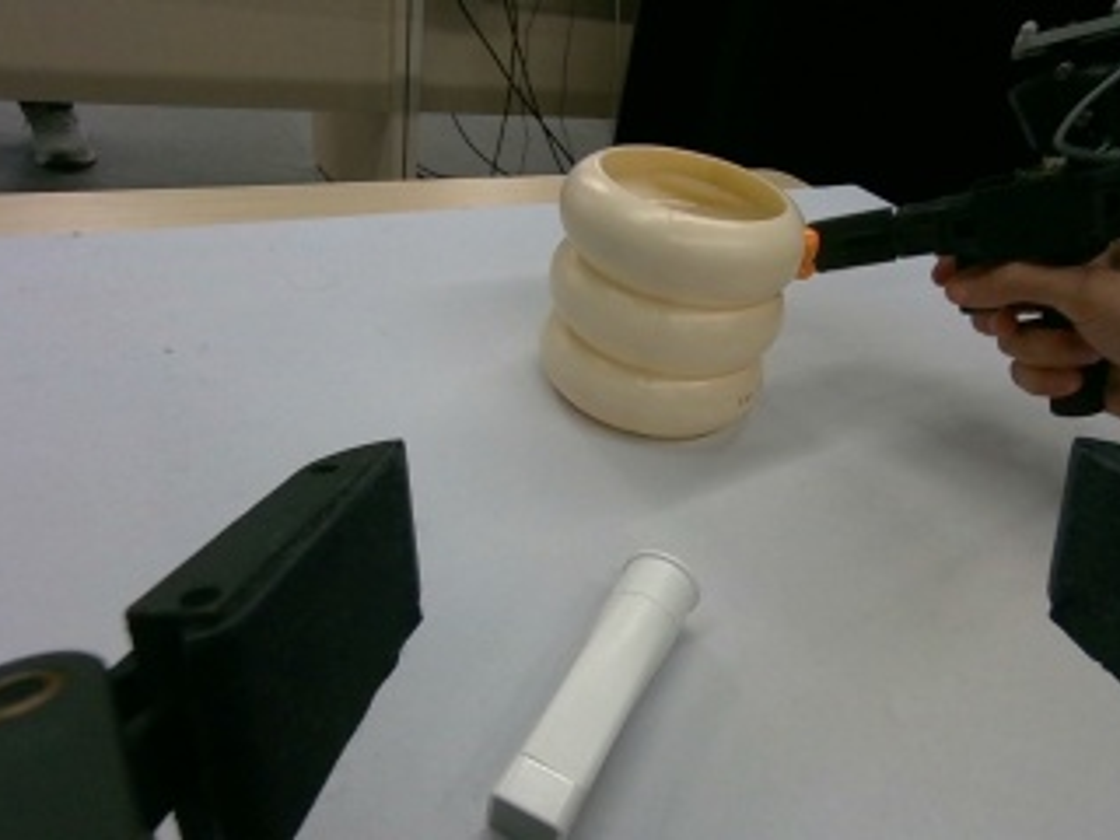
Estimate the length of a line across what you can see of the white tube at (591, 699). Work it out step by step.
Real span: about 1.9 cm
Edge pixels: (564, 684), (625, 718)
Apparent span = sqrt((625 - 564)^2 + (718 - 684)^2) = 70 px
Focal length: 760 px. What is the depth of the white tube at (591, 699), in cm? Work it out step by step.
Distance from the camera = focal length * real span / apparent span = 760 * 1.9 / 70 = 20.6 cm
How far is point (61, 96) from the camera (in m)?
1.346
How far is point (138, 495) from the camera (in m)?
0.245
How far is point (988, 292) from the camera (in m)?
0.322
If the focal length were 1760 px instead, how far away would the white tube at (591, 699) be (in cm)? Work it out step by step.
Distance from the camera = focal length * real span / apparent span = 1760 * 1.9 / 70 = 47.8 cm
